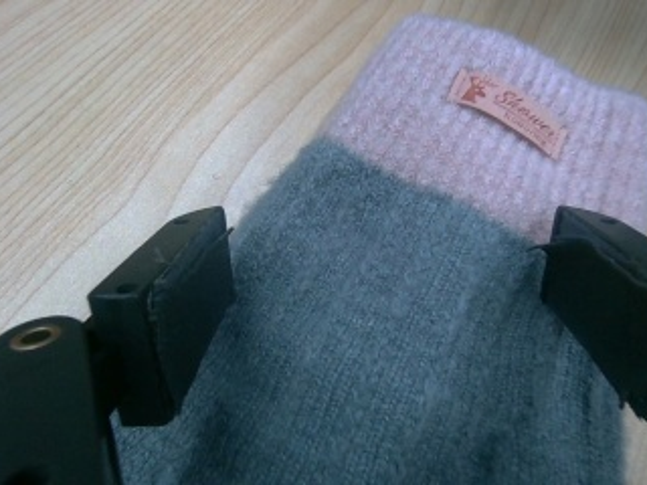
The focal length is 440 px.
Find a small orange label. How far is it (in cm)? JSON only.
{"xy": [482, 91], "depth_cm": 10.7}
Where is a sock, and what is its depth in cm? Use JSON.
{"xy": [397, 370], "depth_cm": 8.3}
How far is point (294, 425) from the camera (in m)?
0.081
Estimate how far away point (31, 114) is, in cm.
13.7
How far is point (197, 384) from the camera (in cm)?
8.8
